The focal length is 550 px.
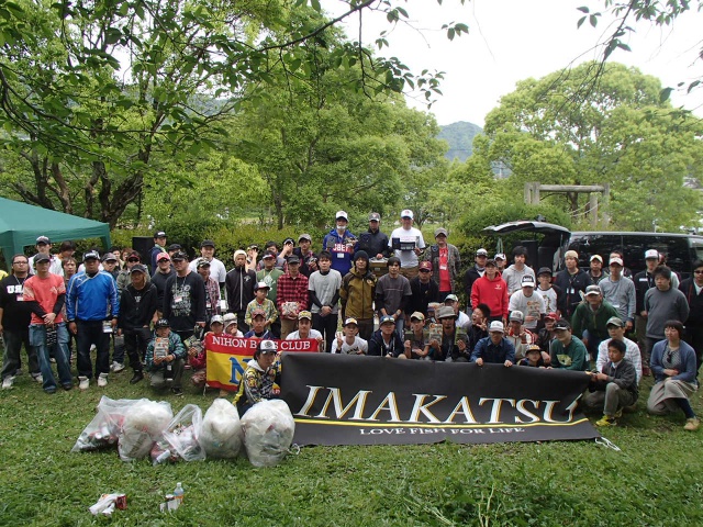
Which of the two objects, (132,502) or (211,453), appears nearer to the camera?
(132,502)

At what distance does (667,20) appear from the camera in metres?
3.95

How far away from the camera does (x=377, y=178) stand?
2156 centimetres

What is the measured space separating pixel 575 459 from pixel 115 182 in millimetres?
17563

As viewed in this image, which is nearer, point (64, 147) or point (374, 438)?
point (64, 147)

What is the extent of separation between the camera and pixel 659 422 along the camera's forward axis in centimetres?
631

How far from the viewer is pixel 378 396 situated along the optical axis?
6.36 metres

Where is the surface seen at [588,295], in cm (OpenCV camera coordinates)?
(311, 43, 726)

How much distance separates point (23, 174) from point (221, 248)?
32.9 feet

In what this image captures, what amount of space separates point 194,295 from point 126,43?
3786 millimetres

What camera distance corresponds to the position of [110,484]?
15.4 feet

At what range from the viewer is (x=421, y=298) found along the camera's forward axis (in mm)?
8141

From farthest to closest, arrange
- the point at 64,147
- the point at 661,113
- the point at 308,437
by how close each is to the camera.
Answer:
1. the point at 308,437
2. the point at 64,147
3. the point at 661,113

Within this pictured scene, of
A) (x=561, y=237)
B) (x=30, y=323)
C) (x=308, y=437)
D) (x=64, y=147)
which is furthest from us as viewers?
(x=561, y=237)

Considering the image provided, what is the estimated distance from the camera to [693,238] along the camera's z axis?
9469mm

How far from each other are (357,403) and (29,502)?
3250 millimetres

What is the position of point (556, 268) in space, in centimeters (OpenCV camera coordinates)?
(374, 9, 1009)

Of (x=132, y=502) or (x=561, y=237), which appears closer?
(x=132, y=502)

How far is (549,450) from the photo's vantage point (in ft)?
17.7

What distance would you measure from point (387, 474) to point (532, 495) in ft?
3.96

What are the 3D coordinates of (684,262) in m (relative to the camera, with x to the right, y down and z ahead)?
(5.69, -0.01, 9.43)

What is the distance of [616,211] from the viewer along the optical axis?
22656mm

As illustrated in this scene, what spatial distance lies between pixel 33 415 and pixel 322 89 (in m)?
5.09
